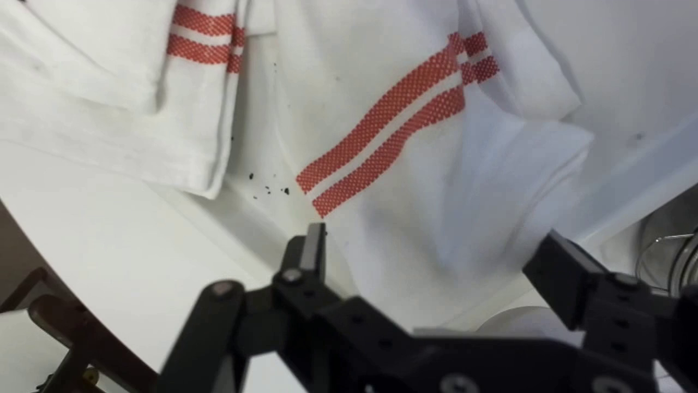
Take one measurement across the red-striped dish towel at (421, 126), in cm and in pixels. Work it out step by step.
Real size ≈ 14.8 cm
Edges: (305, 194), (549, 53)
Size in pixels = √((549 - 305)² + (194 - 53)²) = 282 px
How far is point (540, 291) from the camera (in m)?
0.154
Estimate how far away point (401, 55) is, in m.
0.167
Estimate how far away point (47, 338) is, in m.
0.698
